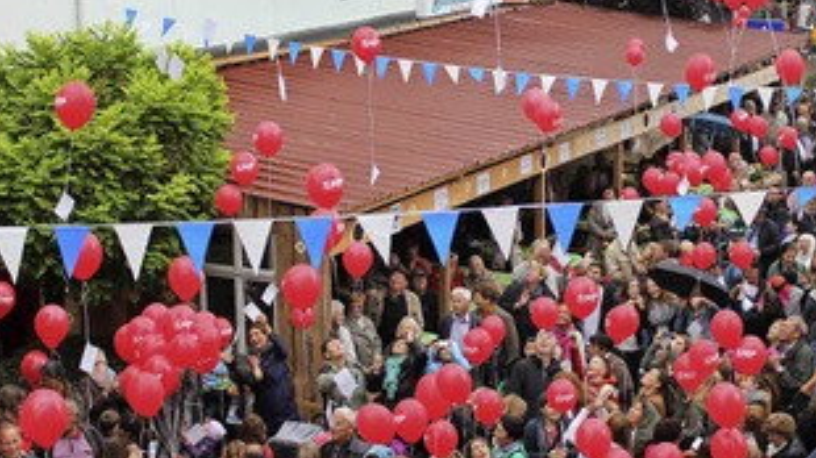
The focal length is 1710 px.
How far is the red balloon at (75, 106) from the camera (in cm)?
1244.5
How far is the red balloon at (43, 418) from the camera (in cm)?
1027.3
